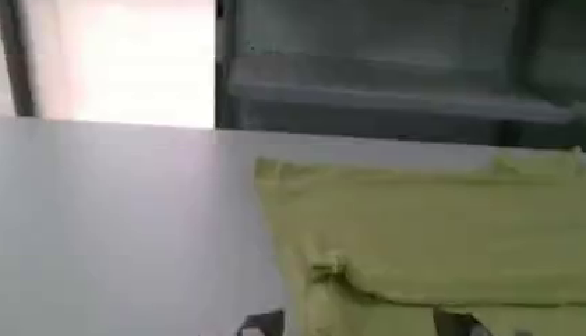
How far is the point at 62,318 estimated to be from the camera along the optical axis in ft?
0.830

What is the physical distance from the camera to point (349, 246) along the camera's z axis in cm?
34.2

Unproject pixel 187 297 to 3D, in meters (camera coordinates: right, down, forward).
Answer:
(-0.062, 0.078, 0.275)

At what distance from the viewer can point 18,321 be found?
0.249 metres

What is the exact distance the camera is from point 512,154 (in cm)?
58.1

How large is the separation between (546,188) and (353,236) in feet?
0.853

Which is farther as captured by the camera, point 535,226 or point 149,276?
point 535,226

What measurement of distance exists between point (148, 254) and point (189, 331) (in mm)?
83

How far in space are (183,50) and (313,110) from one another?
0.491 metres

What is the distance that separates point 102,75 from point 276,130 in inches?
24.98

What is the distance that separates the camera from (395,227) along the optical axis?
373mm

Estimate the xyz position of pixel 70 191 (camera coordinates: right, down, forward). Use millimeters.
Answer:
(-181, 20, 393)

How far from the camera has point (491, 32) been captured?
1.449 meters

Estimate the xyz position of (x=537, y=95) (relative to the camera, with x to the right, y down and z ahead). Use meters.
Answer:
(0.710, -0.211, 1.294)

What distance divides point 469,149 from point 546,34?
40.98 inches

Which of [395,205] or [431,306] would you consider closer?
[431,306]

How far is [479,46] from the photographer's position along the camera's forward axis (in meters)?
1.462

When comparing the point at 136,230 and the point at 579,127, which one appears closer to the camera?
the point at 136,230

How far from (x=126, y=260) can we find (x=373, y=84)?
0.968m

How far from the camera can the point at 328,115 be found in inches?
58.05

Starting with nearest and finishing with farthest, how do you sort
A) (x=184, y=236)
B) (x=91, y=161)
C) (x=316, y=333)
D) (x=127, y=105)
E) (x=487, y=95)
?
(x=316, y=333), (x=184, y=236), (x=91, y=161), (x=487, y=95), (x=127, y=105)

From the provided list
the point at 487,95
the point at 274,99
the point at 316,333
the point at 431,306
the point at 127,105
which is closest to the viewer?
the point at 316,333

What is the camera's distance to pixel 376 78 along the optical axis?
4.091ft
